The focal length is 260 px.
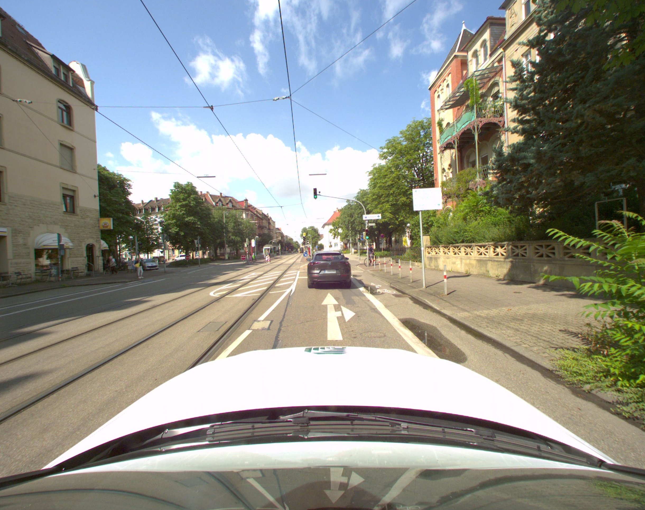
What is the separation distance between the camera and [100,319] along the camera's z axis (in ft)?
21.4

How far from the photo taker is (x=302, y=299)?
8.09 meters

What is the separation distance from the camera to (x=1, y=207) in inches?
618

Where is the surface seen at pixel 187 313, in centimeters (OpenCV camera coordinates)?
(-350, 149, 667)

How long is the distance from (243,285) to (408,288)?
24.2 feet

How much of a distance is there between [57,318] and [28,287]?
12.6 metres

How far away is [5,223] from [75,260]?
5352 mm

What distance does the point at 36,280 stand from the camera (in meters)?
17.7

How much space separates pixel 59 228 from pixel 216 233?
2851 centimetres

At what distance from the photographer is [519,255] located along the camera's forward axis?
29.5 feet

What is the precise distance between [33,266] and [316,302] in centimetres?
2186

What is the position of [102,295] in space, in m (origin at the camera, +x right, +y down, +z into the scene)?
(-10.04, 1.80, 11.68)

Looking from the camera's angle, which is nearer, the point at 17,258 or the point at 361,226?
the point at 17,258

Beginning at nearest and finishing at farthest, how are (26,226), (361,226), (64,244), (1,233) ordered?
(1,233)
(26,226)
(64,244)
(361,226)

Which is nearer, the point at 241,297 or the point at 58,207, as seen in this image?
the point at 241,297

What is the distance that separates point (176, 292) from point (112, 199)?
1026 inches

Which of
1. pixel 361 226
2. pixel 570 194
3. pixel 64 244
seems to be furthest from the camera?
pixel 361 226

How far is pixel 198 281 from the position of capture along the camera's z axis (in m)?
14.8

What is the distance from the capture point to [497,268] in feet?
32.5

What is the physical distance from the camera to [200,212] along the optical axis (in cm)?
4160

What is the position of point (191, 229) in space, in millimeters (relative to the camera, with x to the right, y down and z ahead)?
(-21773, -4175, 42288)

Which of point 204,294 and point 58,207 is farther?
point 58,207

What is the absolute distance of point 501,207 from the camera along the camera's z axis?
8.90 m
